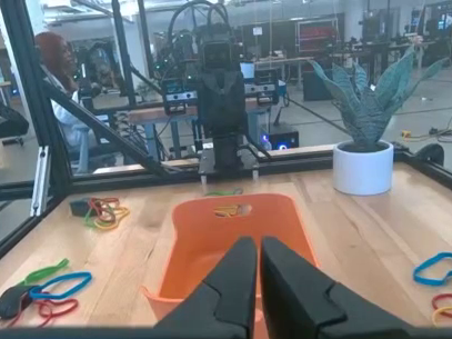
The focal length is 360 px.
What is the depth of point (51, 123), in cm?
71.1
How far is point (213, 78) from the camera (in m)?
0.552
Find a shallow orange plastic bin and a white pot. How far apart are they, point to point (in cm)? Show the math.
Shallow orange plastic bin: at (213, 220), depth ≈ 45.1 cm
White pot: at (361, 168), depth ≈ 58.8 cm
Gap in the image plane ≈ 24.9 cm
Depth gap = 58.8 - 45.1 = 13.7 cm
Total distance = sqrt(gap in the image plane^2 + depth gap^2) = sqrt(24.9^2 + 13.7^2) = 28.4 cm
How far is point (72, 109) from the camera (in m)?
0.713
